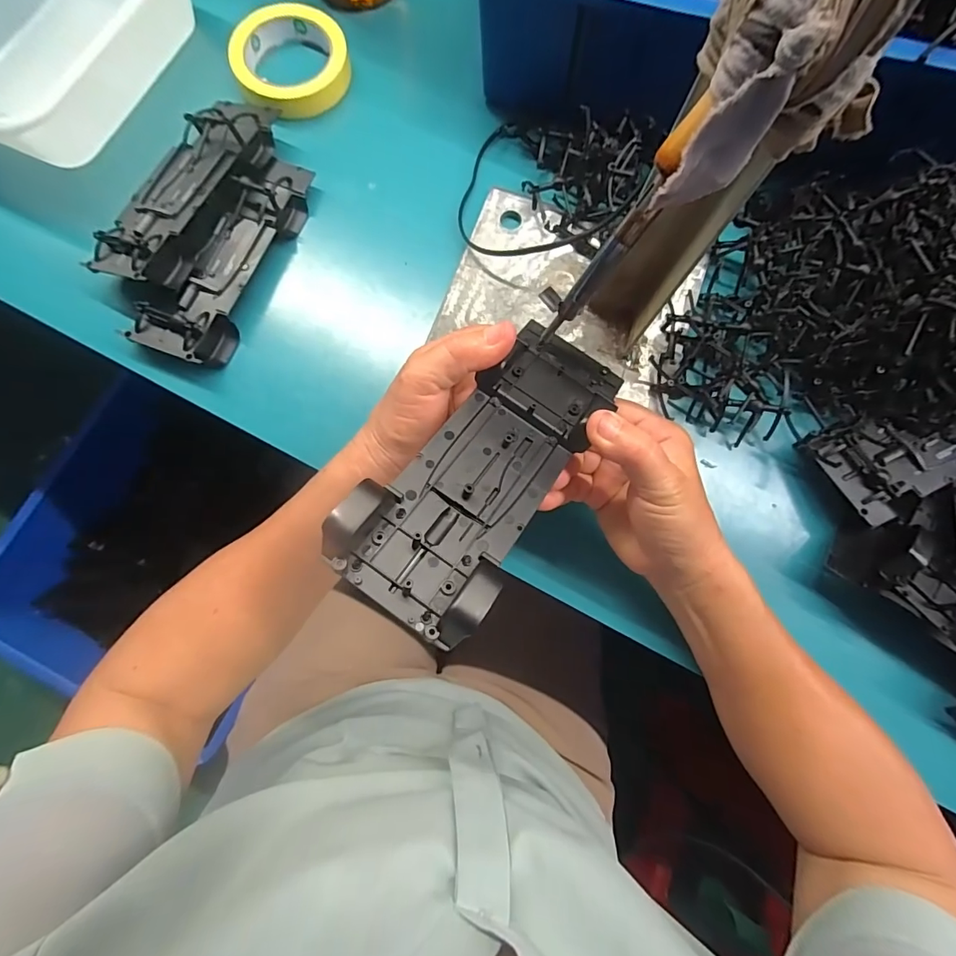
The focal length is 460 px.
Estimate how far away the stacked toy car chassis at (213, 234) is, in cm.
36.6
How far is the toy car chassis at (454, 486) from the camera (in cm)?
24.3
